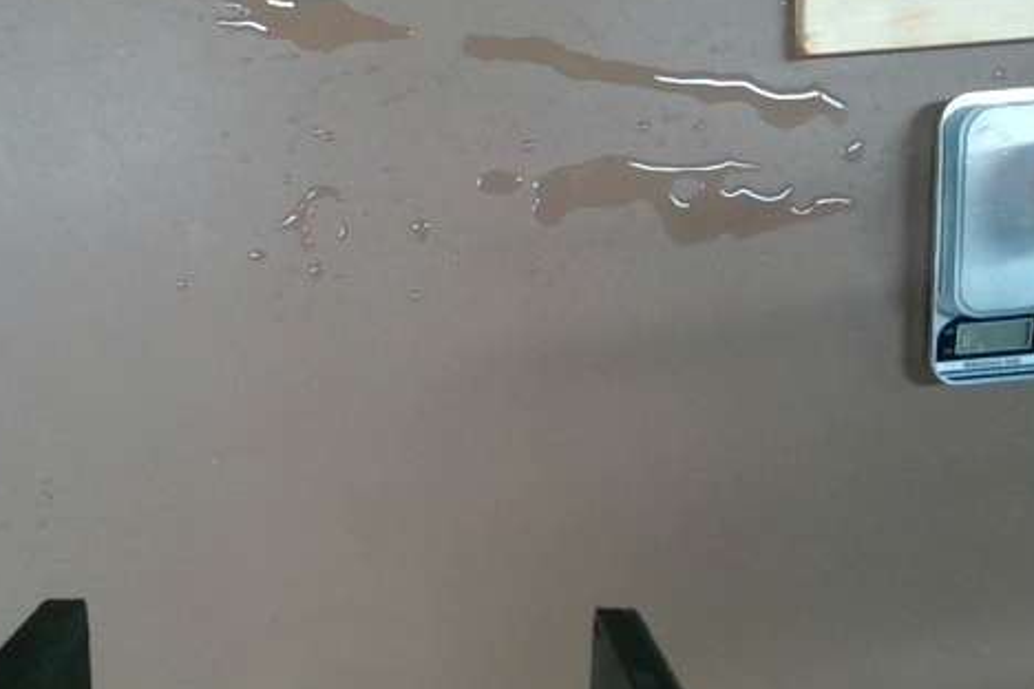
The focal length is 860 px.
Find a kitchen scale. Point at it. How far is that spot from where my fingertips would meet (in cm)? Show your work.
Where the fingertips would meet: at (341, 655), depth ≈ 16.4 cm
Kitchen scale: at (1015, 206), depth ≈ 56.9 cm
Ahead = object depth − fingertip depth = 56.9 − 16.4 = 40.5 cm
Right of the fingertips ≈ 42.6 cm
Down from the fingertips ≈ -14.6 cm
Distance = √(ahead² + right² + down²) = √(40.5² + 42.6² + (-14.6)²) = 60.6 cm
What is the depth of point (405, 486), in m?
0.642
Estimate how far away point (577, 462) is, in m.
0.640
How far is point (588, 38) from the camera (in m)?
0.581
